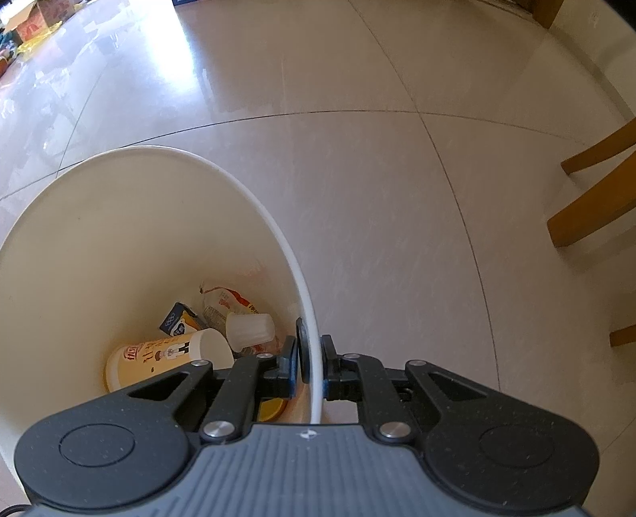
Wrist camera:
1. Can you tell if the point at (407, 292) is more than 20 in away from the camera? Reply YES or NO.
NO
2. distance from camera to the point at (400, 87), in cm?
The camera is 57.0 cm from the point at (400, 87).
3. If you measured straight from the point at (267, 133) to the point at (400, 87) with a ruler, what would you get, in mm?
Roughly 320 mm in a straight line.
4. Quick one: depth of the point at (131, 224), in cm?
The point at (131, 224) sits about 18.7 cm away.
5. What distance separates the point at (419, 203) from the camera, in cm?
The camera is 46.7 cm from the point at (419, 203).
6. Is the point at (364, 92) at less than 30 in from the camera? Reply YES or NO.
YES
